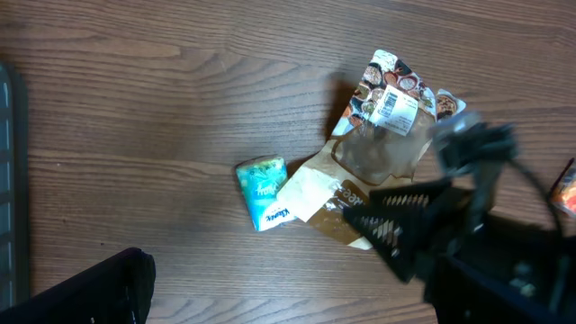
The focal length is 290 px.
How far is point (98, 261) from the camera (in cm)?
31.8
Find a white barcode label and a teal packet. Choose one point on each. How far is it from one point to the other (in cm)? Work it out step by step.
White barcode label: at (392, 116), depth ≈ 29.6 cm
Teal packet: at (261, 172), depth ≈ 31.0 cm
Gap in the image plane ≈ 14.6 cm
Depth gap = 31.0 − 29.6 = 1.4 cm
Total distance = √(gap in the image plane² + depth gap²) = √(14.6² + 1.4²) = 14.7 cm
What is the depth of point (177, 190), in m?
0.325
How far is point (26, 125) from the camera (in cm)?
29.1
